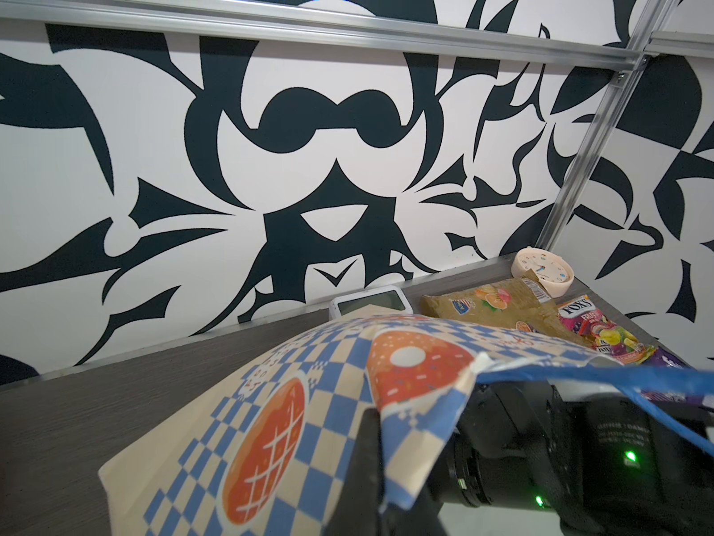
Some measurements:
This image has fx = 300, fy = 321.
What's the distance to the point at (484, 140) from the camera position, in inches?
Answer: It's about 22.3 inches away.
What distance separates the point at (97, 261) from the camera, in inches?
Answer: It's roughly 16.6 inches from the lens.
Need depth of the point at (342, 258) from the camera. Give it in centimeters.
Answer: Its depth is about 58.4 centimeters.
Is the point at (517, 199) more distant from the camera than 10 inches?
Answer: Yes.
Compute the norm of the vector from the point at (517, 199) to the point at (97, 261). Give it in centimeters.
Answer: The distance is about 80.5 centimeters.
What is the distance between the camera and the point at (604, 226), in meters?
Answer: Somewhere near 0.702 meters.
